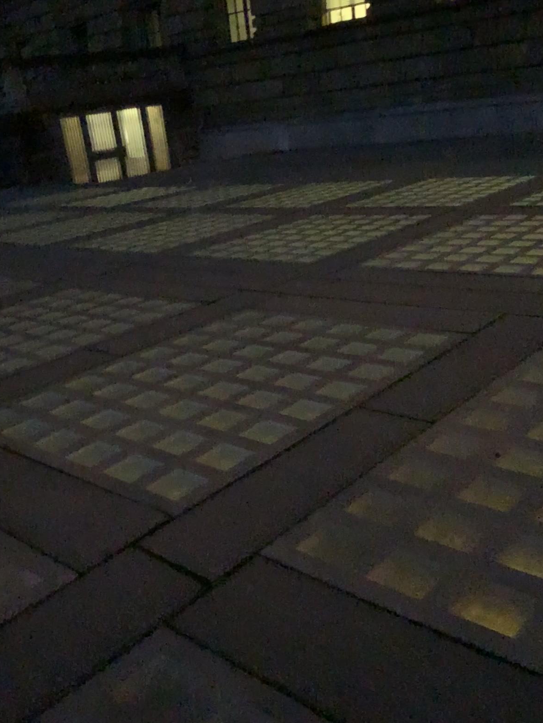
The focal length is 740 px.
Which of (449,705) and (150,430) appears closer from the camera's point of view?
(449,705)

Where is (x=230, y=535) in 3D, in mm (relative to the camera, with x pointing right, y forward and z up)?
(-137, 2467, -582)

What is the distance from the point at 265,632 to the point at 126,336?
3.09 meters

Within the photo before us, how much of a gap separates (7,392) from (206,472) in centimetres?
166

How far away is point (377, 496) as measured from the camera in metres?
2.61

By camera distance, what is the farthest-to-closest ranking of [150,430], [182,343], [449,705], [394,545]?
[182,343] > [150,430] > [394,545] > [449,705]

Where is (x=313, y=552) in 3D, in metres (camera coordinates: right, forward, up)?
(0.13, 2.33, -0.60)

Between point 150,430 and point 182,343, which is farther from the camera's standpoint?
point 182,343

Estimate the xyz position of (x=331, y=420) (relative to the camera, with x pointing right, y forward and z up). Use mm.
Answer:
(263, 3253, -258)

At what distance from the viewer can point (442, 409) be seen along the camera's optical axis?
3.23m

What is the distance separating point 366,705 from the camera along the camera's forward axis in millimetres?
1703

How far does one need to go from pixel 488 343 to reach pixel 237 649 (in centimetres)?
251

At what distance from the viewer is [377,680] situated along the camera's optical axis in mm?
1770

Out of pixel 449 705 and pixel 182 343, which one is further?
pixel 182 343

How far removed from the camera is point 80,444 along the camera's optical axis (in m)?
3.30

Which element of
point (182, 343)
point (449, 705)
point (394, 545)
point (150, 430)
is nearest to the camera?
point (449, 705)

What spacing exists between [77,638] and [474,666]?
1.05 meters

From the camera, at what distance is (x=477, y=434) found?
2.97 metres

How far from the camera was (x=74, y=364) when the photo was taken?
4390 millimetres

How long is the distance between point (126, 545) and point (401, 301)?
291cm

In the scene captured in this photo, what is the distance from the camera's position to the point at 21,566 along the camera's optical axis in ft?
7.87

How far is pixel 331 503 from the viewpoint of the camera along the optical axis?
2597mm

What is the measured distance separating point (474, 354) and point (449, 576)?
1.88 meters
